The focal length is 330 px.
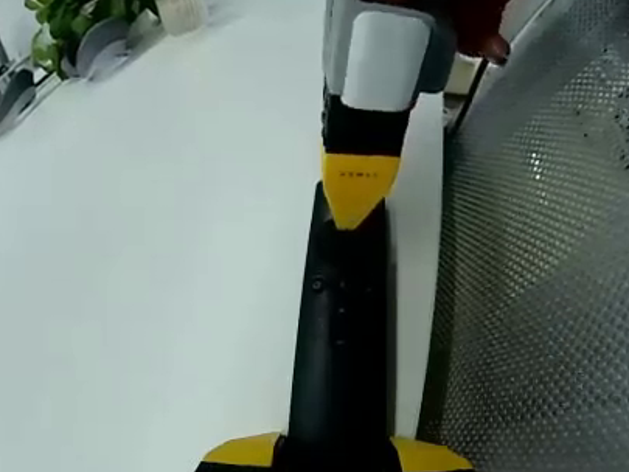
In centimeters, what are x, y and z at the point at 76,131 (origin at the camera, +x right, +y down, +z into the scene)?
(-27.2, -12.7, 28.9)

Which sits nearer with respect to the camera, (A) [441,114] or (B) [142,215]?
(B) [142,215]

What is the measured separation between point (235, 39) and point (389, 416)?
0.436 m

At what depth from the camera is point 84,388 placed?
132 mm

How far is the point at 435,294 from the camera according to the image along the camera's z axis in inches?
5.75

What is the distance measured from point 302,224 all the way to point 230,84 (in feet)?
0.627

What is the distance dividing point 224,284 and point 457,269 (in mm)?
119

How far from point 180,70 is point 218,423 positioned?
36.2cm

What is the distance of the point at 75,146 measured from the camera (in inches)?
10.59

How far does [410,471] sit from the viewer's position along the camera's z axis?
71 mm

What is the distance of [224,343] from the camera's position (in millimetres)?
143

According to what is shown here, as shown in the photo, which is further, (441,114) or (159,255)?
(441,114)

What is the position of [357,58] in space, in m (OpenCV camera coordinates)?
(0.011, -0.048, 0.078)

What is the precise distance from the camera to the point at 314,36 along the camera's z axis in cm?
34.4

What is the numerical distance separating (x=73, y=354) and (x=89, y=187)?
0.143m

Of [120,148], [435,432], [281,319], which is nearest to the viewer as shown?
[435,432]

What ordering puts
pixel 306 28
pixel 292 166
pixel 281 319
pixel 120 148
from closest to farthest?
pixel 281 319 < pixel 292 166 < pixel 120 148 < pixel 306 28

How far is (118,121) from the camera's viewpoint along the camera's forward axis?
27.8 cm

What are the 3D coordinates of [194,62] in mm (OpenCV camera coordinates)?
(-144, -209, 334)

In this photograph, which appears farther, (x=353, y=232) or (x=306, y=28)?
(x=306, y=28)

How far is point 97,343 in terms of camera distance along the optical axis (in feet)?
0.482

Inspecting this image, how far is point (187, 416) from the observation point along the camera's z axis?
0.124 meters

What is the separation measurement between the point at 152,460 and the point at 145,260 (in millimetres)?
111
